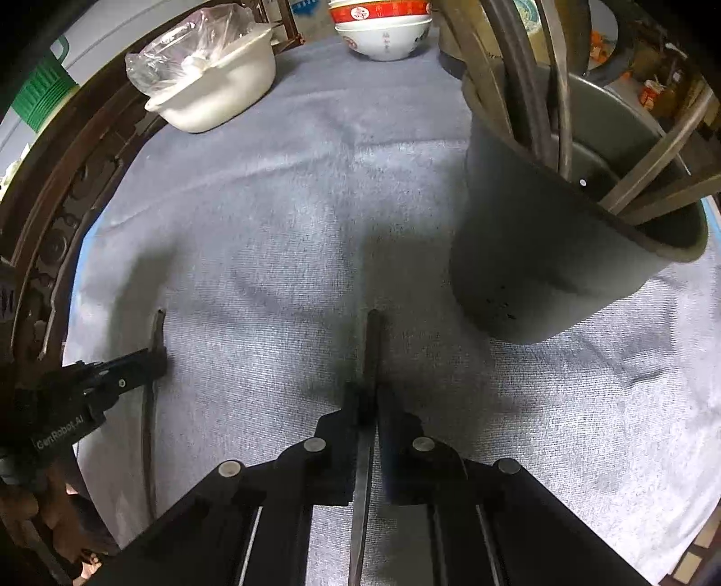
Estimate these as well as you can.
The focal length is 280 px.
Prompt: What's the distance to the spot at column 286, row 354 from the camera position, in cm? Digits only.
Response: 14.2

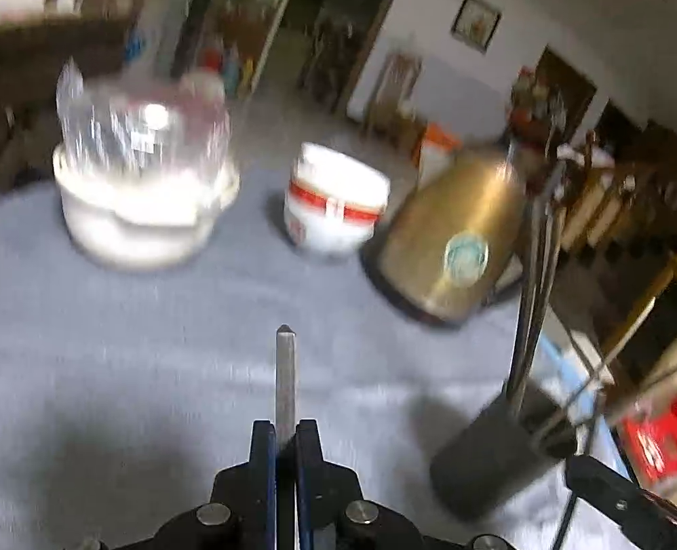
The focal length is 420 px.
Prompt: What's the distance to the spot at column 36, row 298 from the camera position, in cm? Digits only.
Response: 28.1

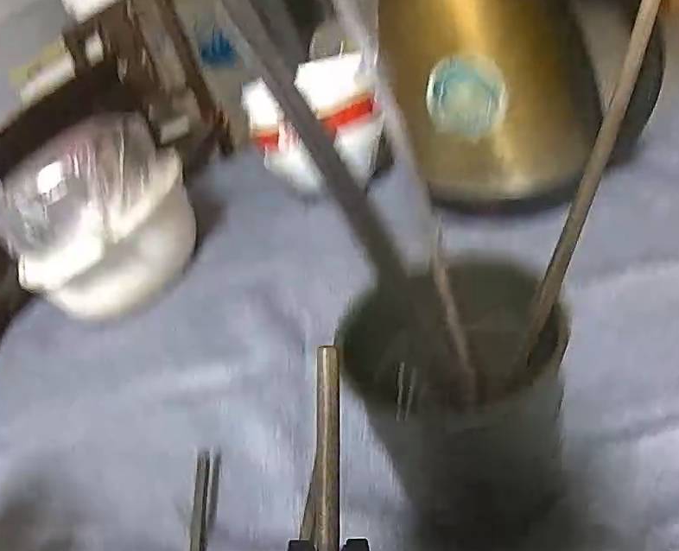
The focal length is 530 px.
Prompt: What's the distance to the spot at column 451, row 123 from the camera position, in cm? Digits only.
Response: 34.5

